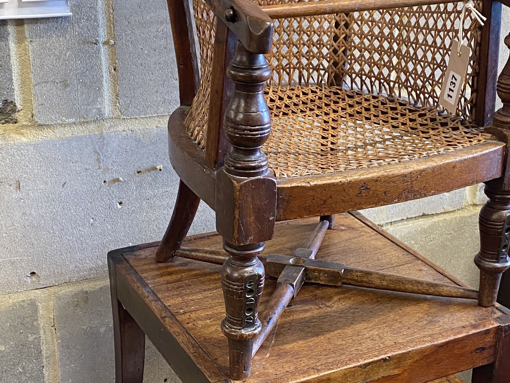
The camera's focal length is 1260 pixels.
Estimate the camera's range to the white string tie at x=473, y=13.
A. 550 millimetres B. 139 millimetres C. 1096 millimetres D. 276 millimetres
C.
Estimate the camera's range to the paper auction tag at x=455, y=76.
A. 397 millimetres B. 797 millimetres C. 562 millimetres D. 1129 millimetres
D.
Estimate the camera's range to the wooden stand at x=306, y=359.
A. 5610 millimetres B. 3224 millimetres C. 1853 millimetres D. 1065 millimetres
D.
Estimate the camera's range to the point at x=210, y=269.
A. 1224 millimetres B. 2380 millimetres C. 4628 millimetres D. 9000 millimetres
A.
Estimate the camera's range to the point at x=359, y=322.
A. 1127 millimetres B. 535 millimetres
A.
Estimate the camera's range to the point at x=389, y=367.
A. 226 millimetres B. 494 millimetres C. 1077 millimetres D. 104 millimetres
C.
